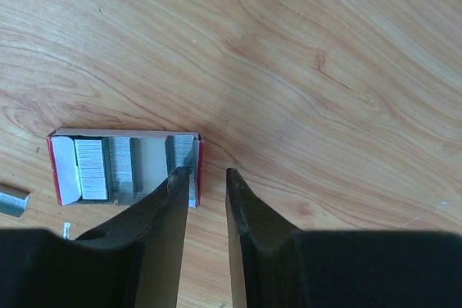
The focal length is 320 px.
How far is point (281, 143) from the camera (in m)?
0.162
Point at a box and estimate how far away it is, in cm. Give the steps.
Location: (116, 167)
Opposite edges: (51, 166), (200, 168)
Size in the image = sqrt((200 - 51)**2 + (168 - 166)**2) = 149 px
True size ~ 6.9 cm
Distance from the camera = focal length * true size / size in the image = 320 * 6.9 / 149 = 14.8 cm
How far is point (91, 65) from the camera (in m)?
0.141
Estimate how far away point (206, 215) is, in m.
0.178
